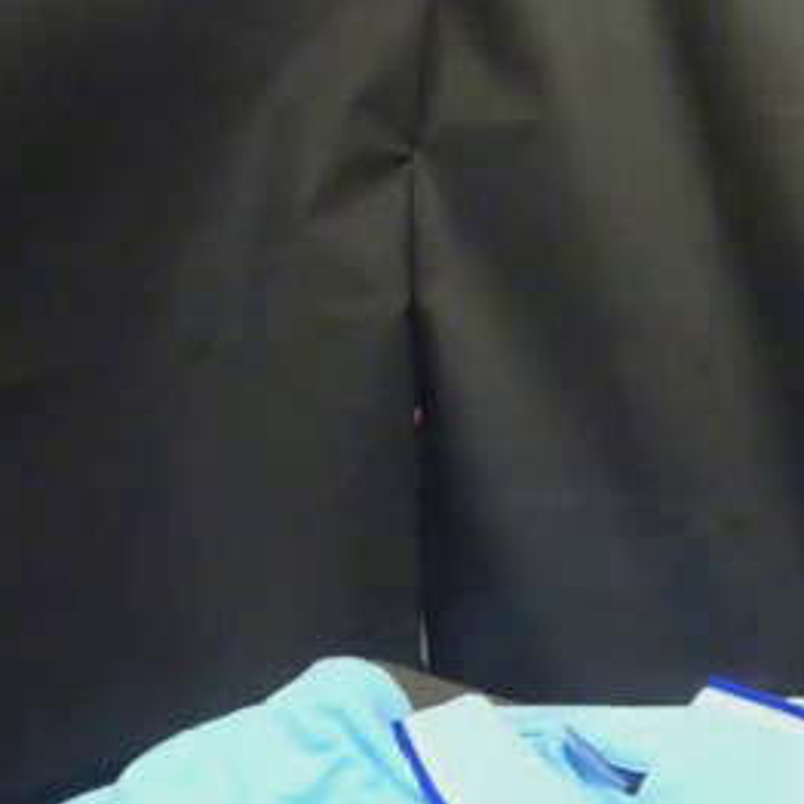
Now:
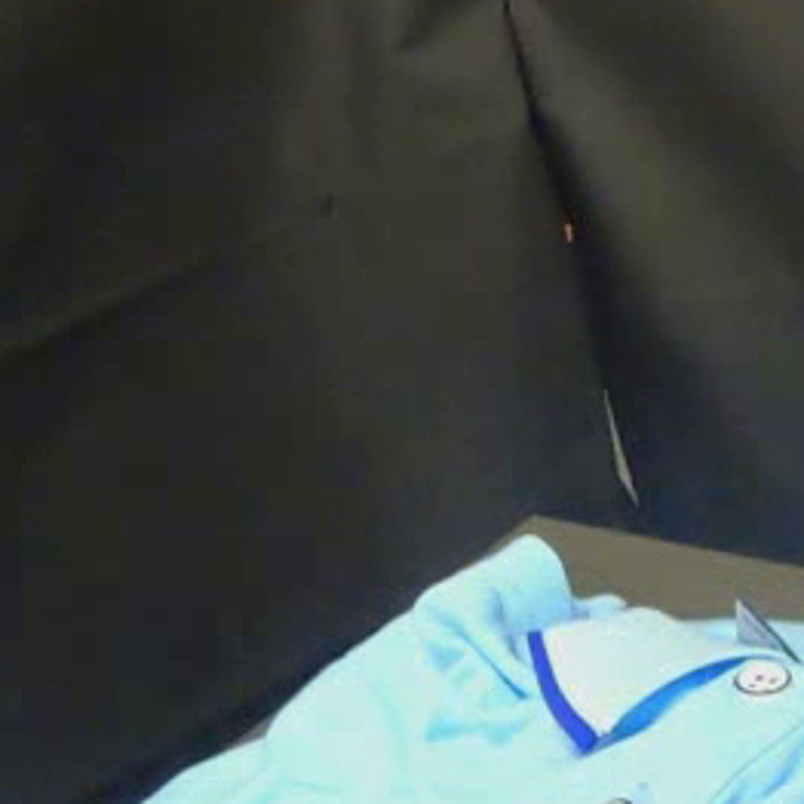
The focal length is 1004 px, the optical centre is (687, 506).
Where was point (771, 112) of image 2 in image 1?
[616, 337]
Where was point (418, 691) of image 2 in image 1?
[268, 758]
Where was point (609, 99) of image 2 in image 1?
[475, 299]
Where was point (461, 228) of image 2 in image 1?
[316, 392]
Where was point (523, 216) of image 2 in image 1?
[372, 392]
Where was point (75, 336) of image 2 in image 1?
out of view
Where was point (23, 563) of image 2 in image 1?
out of view
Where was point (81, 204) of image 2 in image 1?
out of view
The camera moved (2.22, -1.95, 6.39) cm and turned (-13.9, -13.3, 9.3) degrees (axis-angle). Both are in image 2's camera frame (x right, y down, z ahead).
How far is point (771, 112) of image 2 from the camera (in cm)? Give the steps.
Same point in image 1: (616, 337)
Lens distortion: too large to triangulate
Estimated depth ≈ 72.6 cm
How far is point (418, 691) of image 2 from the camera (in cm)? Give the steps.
Same point in image 1: (268, 758)
Lens distortion: too large to triangulate
Estimated depth ≈ 26.7 cm
